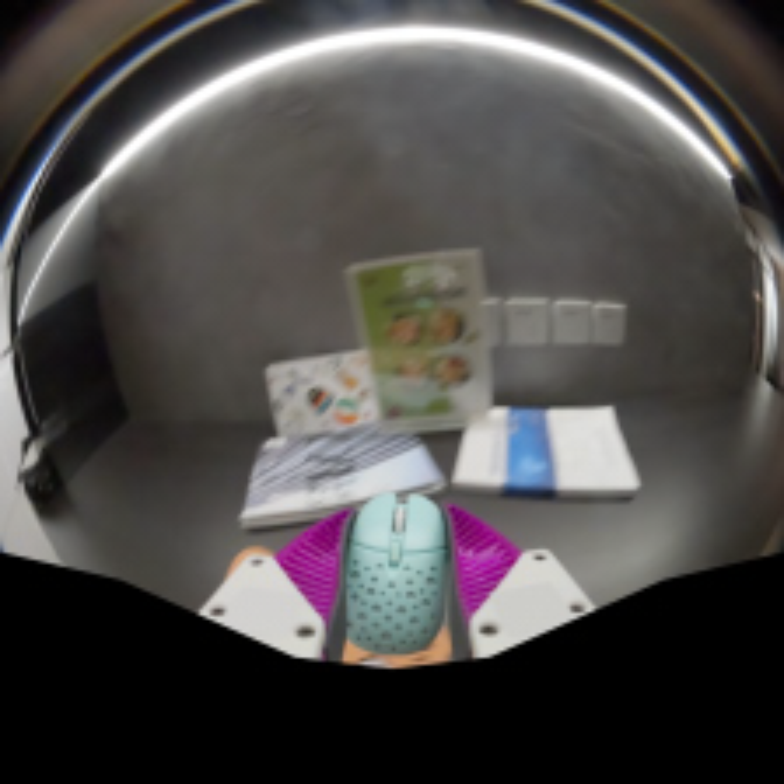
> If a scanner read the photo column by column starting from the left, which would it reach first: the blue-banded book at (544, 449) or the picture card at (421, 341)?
the picture card
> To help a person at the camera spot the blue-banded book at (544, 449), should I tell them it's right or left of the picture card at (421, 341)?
right
